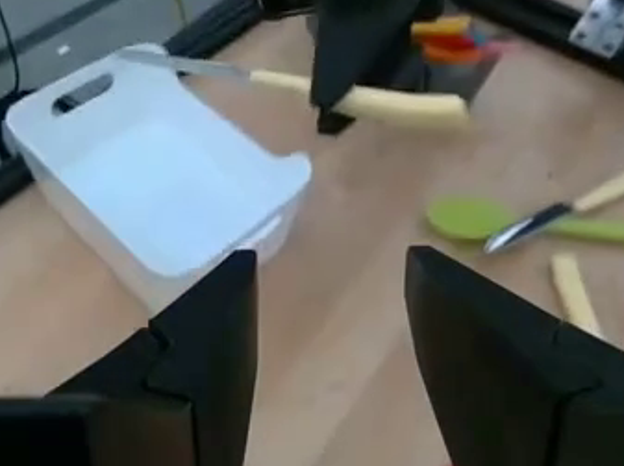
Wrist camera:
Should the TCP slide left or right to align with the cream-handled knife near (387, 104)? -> right
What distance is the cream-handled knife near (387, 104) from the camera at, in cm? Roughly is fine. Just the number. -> 28
